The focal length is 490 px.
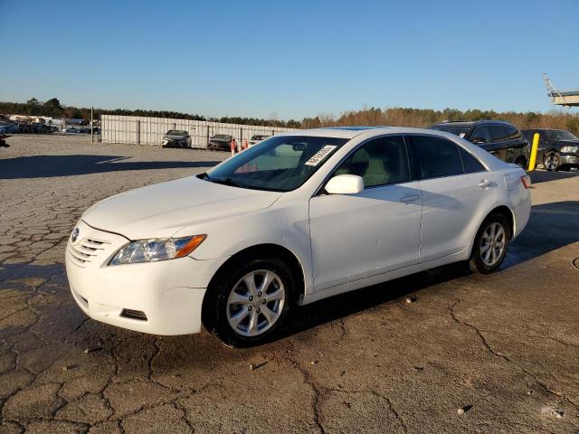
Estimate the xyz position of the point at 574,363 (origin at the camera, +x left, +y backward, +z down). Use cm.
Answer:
(-195, -339, 101)

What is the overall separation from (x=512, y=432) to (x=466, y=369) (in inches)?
27.3

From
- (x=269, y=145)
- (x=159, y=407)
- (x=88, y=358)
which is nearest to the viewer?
(x=159, y=407)

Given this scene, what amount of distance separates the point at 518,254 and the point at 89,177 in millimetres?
11432

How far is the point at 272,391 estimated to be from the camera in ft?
9.70

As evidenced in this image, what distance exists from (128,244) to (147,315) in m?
0.47

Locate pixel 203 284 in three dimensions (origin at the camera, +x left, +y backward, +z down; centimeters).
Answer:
(56, -319, 43)

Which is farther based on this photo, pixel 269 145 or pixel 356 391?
pixel 269 145

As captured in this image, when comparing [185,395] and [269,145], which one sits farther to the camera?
[269,145]

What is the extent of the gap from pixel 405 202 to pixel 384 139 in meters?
0.59

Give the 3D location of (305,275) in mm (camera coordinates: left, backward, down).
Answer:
(-117, -3652, 431)

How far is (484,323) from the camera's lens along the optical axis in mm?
4066

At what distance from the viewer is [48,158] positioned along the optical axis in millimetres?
19938

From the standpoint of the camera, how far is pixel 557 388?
3.05m

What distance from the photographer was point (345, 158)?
13.1 ft

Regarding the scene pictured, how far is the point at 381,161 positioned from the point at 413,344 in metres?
1.57

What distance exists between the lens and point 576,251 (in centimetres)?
647

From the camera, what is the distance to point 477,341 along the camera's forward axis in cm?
372

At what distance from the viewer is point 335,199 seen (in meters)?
3.80

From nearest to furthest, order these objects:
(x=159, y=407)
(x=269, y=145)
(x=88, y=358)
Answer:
(x=159, y=407)
(x=88, y=358)
(x=269, y=145)

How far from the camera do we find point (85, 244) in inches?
134

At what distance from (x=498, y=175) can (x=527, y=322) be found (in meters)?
1.73
